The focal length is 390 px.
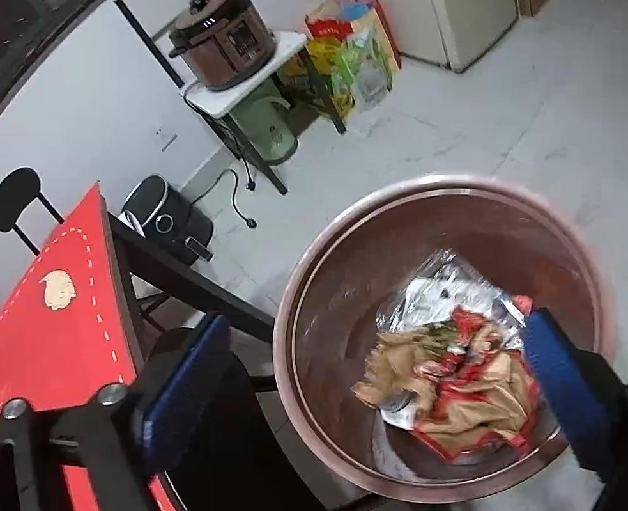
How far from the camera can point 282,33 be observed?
115.8 cm

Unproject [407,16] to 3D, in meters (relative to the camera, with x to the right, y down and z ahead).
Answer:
(0.329, -0.886, 1.239)

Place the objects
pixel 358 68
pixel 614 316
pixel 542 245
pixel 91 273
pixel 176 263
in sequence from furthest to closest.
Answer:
pixel 358 68, pixel 176 263, pixel 91 273, pixel 542 245, pixel 614 316

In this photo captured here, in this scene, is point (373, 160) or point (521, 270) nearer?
point (521, 270)

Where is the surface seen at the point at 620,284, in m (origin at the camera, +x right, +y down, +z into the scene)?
(0.753, 0.100, 0.763)

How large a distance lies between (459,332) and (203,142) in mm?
1439

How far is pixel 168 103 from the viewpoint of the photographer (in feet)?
4.42

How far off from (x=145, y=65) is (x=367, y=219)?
125.8 cm

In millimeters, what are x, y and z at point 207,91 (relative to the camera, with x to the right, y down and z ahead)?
(-362, -520, 1176)

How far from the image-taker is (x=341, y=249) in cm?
34.5

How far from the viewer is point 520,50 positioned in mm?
1237

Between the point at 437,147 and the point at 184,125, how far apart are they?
0.97 m

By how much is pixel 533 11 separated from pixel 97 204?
5.796ft

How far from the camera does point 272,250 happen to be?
4.362ft

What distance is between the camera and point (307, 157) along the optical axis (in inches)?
57.41

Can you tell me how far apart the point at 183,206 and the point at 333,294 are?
1.15 m

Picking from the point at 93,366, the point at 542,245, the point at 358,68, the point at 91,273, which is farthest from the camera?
the point at 358,68

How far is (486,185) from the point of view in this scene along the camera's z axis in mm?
295

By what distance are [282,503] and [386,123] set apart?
4.357ft

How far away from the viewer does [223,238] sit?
146.9 centimetres

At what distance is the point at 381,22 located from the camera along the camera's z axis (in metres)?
1.32

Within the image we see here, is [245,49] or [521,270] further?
[245,49]

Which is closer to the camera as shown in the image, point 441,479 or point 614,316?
point 614,316
